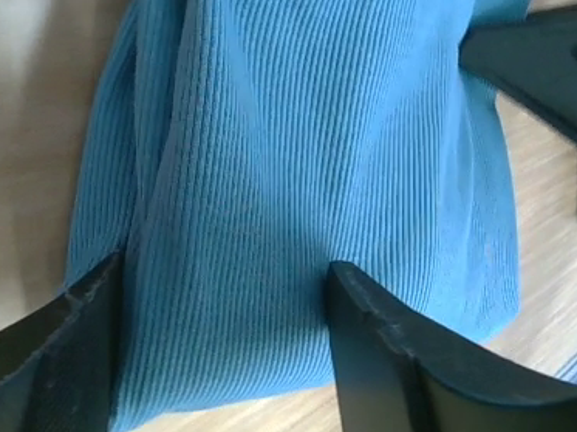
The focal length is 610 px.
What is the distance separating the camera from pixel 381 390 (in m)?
0.092

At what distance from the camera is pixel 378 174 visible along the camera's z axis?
159 mm

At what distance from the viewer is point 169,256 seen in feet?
0.413

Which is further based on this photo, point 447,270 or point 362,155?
point 447,270

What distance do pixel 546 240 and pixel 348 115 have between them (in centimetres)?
33.5

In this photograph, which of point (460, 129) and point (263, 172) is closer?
point (263, 172)

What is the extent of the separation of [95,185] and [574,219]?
1.340 ft

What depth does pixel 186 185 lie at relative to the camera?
0.125 m

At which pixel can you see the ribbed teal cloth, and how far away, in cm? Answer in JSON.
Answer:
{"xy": [290, 126], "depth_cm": 13.9}

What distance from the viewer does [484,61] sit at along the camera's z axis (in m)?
0.206

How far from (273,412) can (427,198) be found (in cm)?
14.0

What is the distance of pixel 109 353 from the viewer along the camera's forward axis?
11.8 centimetres

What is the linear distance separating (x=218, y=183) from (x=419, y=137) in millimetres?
67

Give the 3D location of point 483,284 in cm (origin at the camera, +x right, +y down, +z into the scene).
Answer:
(6.6, 2.3, 21.4)

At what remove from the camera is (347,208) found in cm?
15.2

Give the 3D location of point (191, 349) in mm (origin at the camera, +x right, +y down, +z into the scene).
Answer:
(-21, 28, 129)

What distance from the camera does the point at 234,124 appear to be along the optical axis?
0.416ft

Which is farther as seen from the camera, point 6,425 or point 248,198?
point 248,198
